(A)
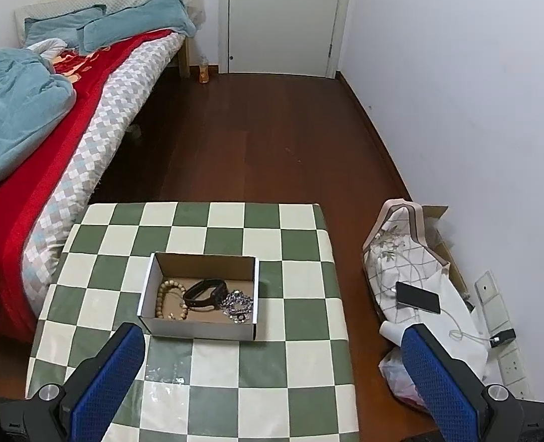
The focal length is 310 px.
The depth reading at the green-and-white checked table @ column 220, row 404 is 40.1 cm.
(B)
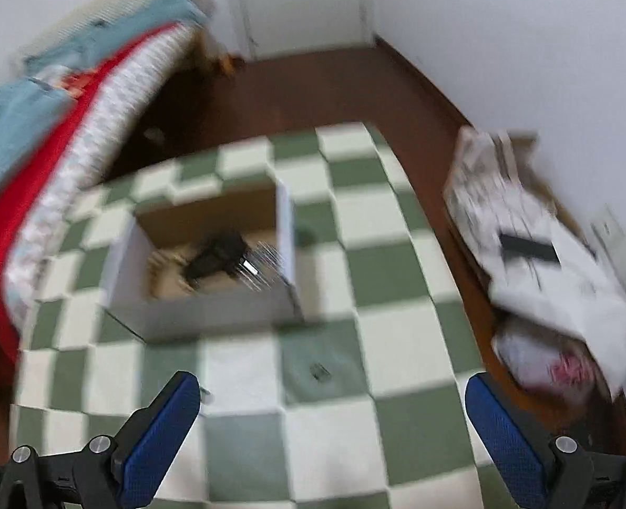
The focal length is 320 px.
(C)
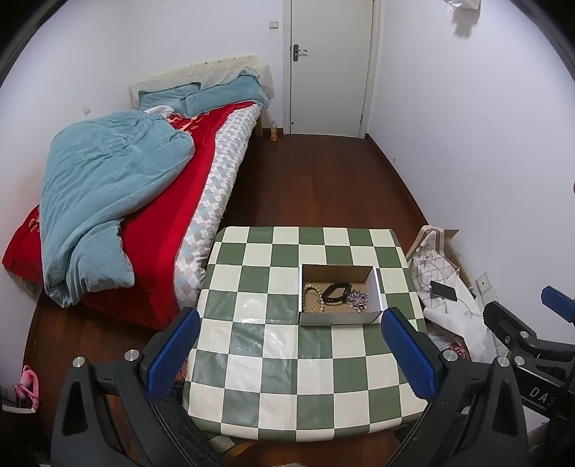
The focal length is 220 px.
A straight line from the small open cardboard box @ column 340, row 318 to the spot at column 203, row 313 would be 31.7 cm long.
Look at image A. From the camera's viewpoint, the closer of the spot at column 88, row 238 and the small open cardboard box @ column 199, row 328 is the small open cardboard box @ column 199, row 328.
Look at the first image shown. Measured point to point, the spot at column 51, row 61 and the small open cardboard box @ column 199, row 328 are 199.1 cm apart.
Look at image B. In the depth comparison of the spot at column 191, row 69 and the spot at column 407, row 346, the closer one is the spot at column 407, row 346.
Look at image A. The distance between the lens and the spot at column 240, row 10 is 186.0 cm.
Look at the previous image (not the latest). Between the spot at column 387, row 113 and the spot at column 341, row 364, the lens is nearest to the spot at column 341, row 364.
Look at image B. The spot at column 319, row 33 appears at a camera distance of 188.8 cm.
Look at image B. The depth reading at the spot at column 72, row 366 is 28.8 cm.
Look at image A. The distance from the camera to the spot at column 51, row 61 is 139.4 cm.
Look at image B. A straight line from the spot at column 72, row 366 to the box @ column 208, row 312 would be 21.3 cm long.
